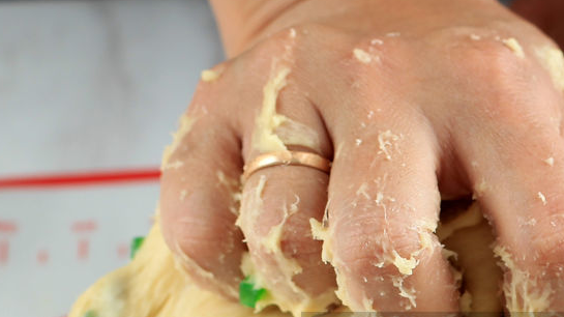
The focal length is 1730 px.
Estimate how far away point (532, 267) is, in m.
0.373
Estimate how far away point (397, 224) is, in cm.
36.5
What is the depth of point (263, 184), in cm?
38.3
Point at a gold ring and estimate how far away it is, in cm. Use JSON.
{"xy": [286, 162], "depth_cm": 38.4}
